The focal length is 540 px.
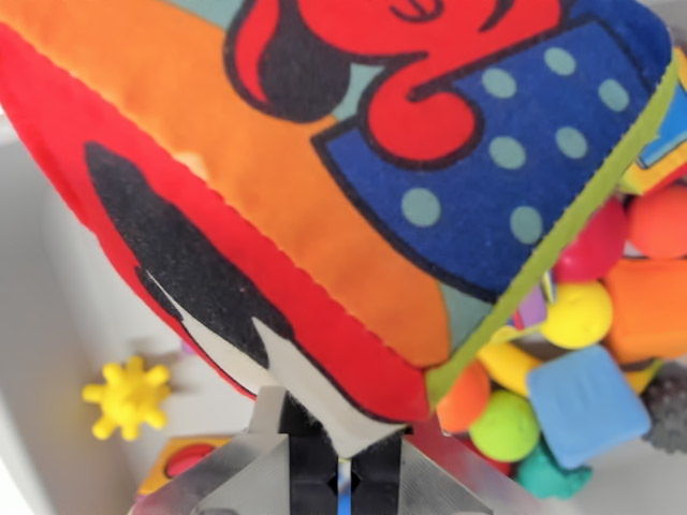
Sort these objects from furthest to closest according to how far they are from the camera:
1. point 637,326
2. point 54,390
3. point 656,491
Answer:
point 656,491
point 54,390
point 637,326

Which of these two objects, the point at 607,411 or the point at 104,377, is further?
the point at 104,377

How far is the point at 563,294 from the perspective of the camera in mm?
447

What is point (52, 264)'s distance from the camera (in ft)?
1.620

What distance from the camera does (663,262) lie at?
1.536 ft

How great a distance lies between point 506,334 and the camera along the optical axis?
0.423 m

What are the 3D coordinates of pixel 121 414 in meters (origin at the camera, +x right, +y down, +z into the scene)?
(-0.183, 0.127, 0.492)

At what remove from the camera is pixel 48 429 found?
1.591ft

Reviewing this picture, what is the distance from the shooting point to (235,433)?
555 millimetres

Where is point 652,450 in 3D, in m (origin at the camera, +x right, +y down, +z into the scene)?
(0.285, 0.173, 0.541)

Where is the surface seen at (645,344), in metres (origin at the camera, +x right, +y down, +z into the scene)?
(0.241, 0.066, 0.467)

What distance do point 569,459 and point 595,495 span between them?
12.3 centimetres

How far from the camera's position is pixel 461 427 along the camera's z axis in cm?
47.0

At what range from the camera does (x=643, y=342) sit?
1.520 feet

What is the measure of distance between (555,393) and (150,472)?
1.159 ft

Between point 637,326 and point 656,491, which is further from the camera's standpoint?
point 656,491

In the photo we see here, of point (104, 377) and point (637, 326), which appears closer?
point (637, 326)

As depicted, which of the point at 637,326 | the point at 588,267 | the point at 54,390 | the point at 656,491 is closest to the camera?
the point at 588,267

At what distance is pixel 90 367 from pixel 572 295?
1.361 feet

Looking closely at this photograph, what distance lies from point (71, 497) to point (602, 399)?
1.436 ft

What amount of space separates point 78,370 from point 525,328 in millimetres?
376

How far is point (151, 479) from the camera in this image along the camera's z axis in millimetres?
516

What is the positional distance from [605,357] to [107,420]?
40.9cm
